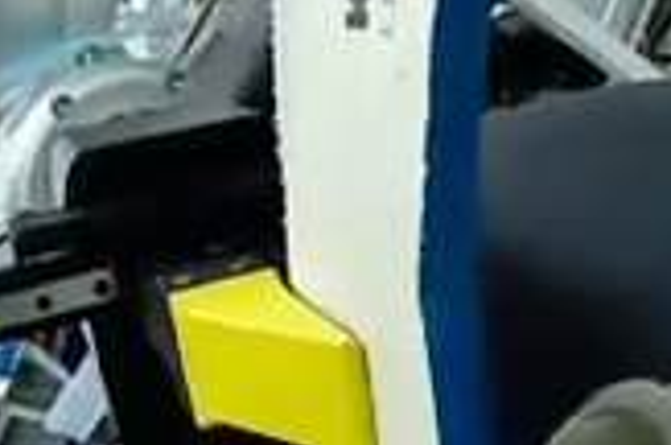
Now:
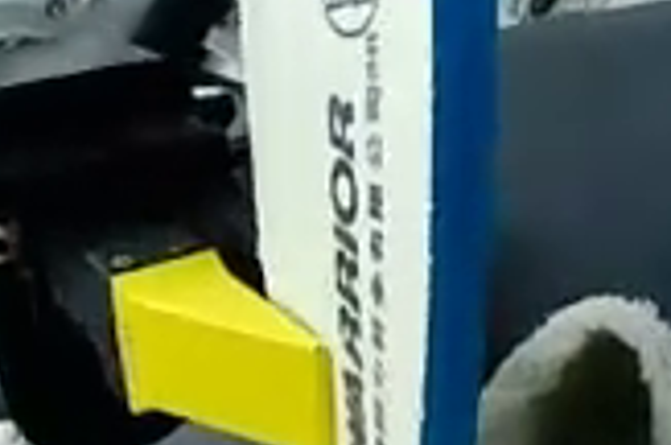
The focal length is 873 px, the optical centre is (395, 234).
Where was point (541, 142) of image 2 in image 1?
[613, 208]
